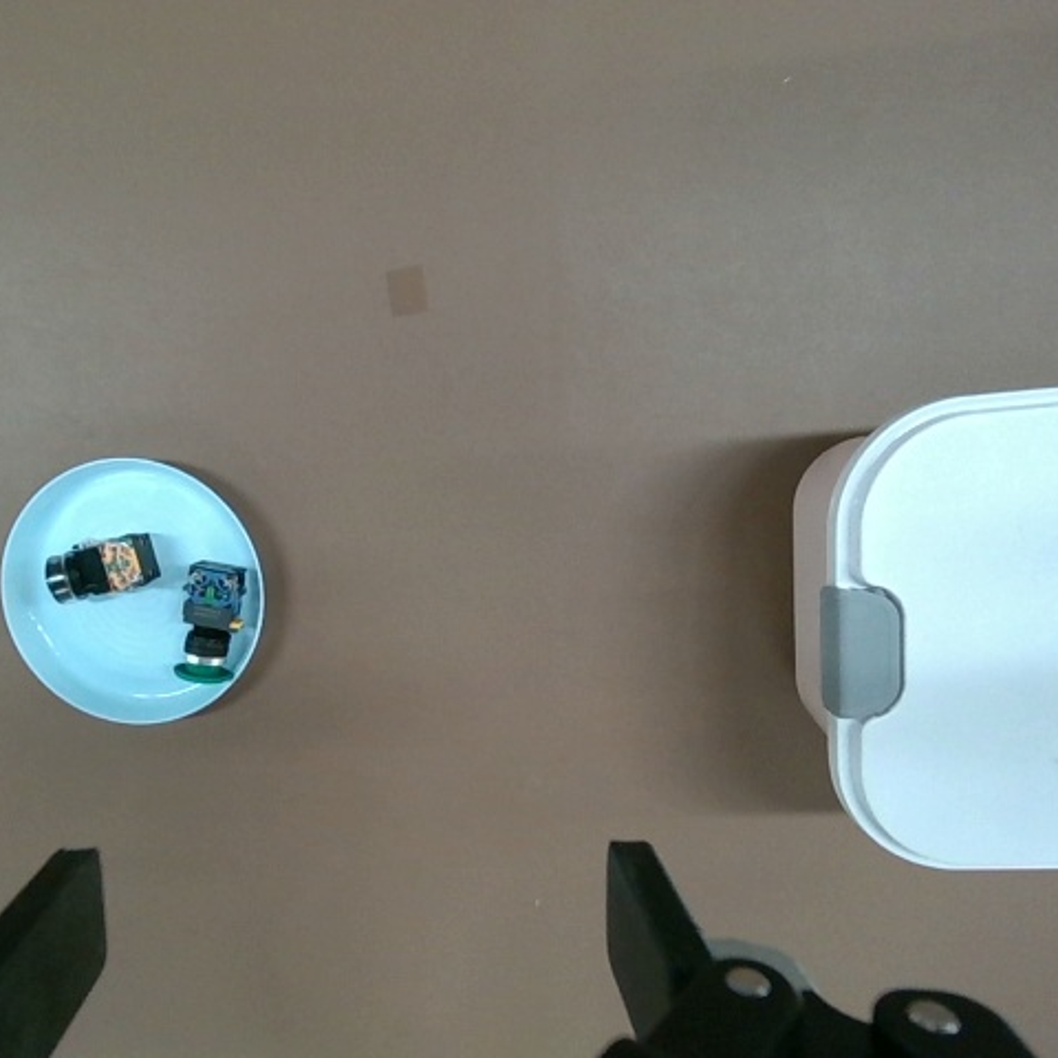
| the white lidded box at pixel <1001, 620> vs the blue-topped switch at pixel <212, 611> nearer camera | The white lidded box. |
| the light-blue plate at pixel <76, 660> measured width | 186 mm. |
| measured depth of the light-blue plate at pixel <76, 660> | 604 mm. |
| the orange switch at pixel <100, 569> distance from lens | 570 mm. |
